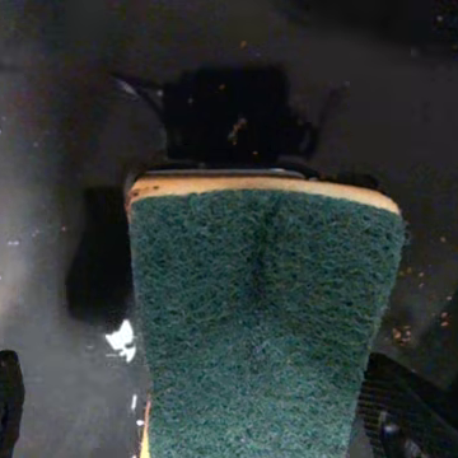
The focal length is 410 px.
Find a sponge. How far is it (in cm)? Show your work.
Pixel: (267, 253)
Endpoints: (139, 317), (379, 317)
Apparent size = 379 − 139 = 240 px
True size ≈ 4.7 cm
Distance = focal length × true size ÷ apparent size = 410 × 4.7 ÷ 240 = 8.0 cm
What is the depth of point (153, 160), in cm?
10.4
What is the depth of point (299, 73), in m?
0.097
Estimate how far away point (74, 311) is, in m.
0.117
